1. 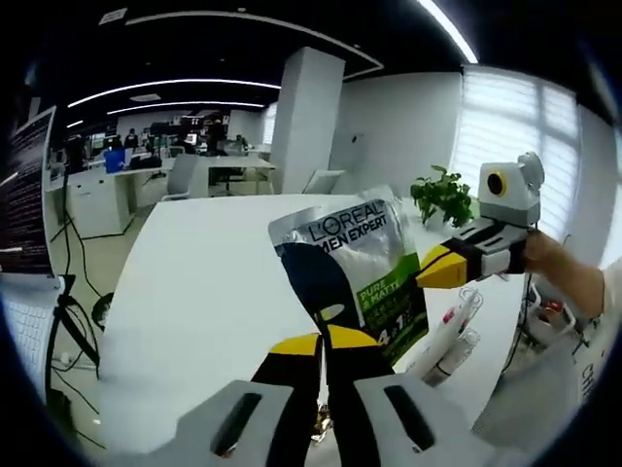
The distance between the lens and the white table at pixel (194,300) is 0.33 m.
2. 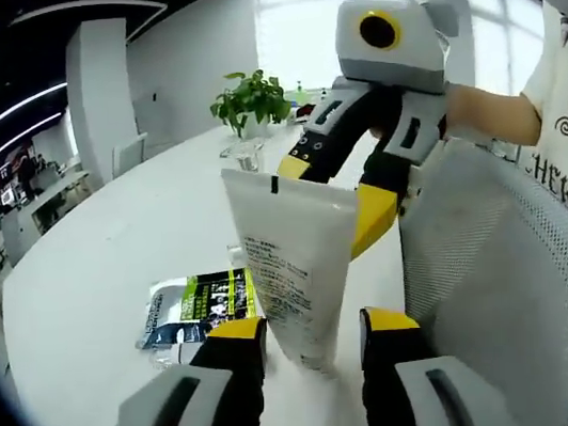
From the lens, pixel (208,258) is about 0.33 m away.
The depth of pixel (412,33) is 0.08 m.
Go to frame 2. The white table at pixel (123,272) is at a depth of 0.32 m.
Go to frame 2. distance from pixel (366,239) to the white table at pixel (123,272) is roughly 0.41 m
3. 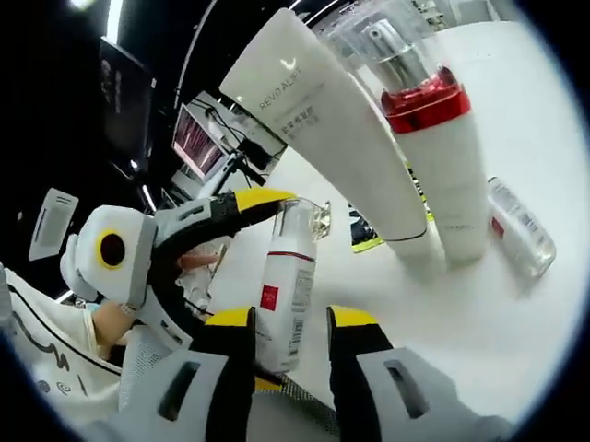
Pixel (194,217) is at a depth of 0.14 m.
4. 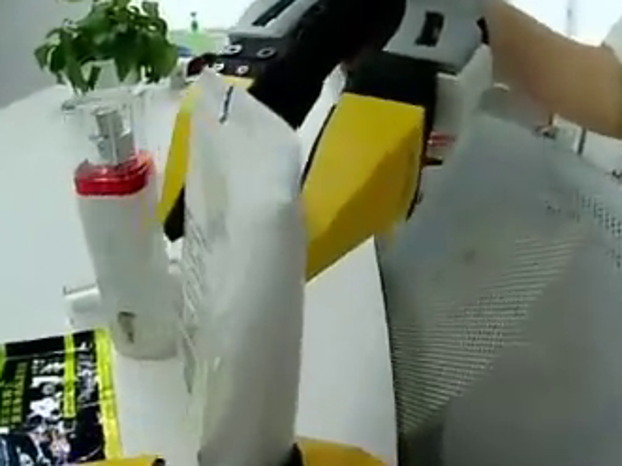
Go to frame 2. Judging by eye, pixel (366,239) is 0.10 m from the camera.
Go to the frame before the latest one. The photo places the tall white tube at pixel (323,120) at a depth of 0.08 m.
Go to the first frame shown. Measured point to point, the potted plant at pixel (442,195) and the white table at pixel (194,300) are 1.05 m apart.
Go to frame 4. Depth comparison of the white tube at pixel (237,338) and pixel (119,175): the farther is pixel (119,175).
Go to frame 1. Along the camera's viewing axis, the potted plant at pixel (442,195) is 0.86 m out.
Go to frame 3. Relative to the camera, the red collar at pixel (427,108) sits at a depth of 0.05 m.
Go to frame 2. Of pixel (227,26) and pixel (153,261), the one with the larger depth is pixel (227,26).
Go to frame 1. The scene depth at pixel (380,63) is 2.31 m.
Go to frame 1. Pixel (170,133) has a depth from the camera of 3.45 m.
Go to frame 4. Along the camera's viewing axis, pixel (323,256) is 0.08 m out.
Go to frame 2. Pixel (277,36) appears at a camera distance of 1.96 m.
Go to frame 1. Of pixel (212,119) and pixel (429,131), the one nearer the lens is pixel (429,131).
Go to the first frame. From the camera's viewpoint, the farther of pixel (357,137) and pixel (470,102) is pixel (357,137).
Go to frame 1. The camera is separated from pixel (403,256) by 0.15 m.
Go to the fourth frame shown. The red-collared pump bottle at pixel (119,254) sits 0.19 m from the camera.
